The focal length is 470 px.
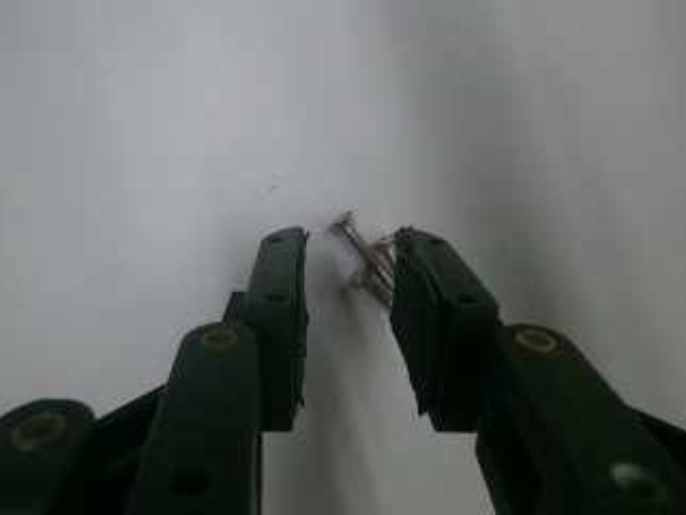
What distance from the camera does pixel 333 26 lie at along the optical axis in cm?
12.2

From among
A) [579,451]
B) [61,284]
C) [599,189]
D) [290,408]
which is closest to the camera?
[579,451]

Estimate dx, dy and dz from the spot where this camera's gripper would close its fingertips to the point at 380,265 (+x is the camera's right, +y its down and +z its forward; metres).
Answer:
(0.007, -0.005, 0.005)

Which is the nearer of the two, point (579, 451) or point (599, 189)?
point (579, 451)

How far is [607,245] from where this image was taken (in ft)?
0.422

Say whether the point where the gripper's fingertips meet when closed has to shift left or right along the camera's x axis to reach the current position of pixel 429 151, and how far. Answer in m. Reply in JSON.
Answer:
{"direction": "right", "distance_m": 0.021}

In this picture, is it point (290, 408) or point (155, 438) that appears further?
point (290, 408)

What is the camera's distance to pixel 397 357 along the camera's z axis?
0.118 meters

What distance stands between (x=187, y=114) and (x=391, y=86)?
5.3 cm

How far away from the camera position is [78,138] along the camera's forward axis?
11.0cm

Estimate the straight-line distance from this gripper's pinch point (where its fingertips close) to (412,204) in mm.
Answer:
27

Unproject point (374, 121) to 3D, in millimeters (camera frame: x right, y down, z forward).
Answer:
(8, -35, 122)

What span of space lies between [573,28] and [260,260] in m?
0.112

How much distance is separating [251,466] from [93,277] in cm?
8.2

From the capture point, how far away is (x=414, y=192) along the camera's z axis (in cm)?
12.2

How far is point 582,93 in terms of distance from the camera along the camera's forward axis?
0.131 m

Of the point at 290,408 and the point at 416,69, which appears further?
the point at 416,69

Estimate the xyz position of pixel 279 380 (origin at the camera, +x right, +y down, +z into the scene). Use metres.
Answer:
(-0.010, 0.019, 0.070)

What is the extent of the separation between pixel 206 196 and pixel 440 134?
0.205ft

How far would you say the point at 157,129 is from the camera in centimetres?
11.3

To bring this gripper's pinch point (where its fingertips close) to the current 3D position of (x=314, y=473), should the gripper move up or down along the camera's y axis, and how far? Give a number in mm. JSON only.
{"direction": "down", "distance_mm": 46}

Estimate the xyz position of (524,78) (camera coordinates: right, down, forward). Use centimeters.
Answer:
(4.9, -4.8, 12.8)

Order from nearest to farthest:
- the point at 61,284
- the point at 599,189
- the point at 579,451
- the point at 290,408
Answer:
the point at 579,451
the point at 290,408
the point at 61,284
the point at 599,189

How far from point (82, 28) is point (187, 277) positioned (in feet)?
0.222

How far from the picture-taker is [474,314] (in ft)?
0.219

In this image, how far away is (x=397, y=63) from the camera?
12.4 centimetres

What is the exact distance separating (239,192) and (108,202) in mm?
32
